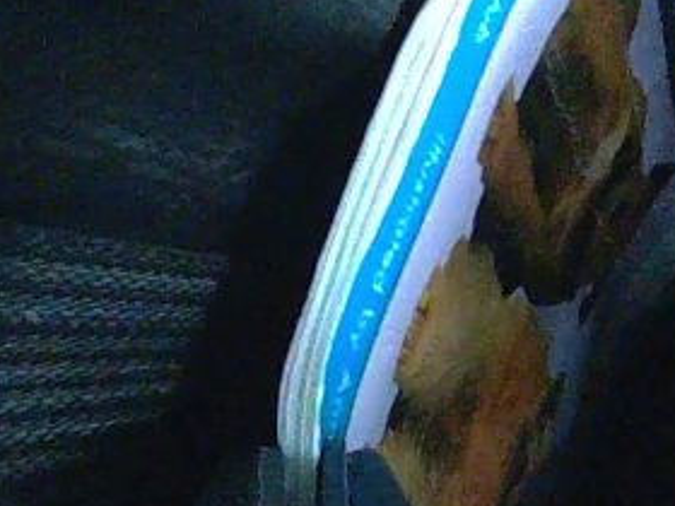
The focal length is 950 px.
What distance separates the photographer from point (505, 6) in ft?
0.352

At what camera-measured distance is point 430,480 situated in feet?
0.422

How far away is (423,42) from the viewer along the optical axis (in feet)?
0.322

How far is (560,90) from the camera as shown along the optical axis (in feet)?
0.409
